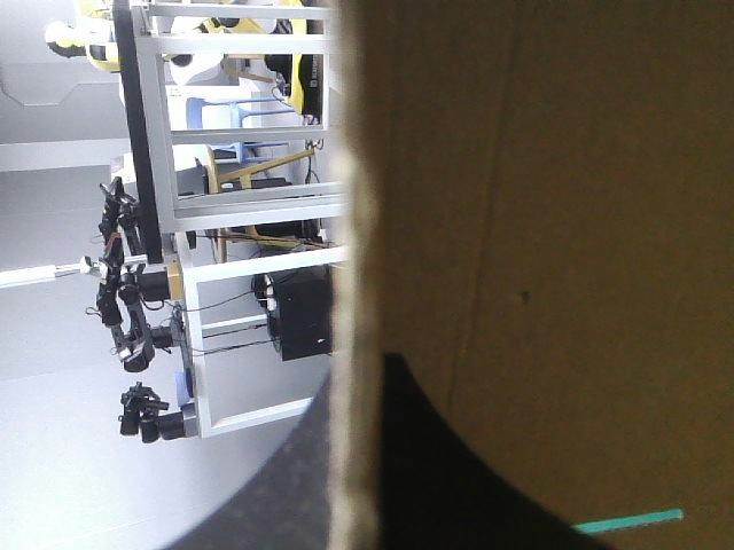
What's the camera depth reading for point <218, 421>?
Point <218, 421> sits about 2.09m away.

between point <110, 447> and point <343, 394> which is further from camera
Farther: point <110, 447>

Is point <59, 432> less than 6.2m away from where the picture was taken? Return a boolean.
True

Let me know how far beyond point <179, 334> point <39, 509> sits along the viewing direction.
Depth difference is 0.38m.

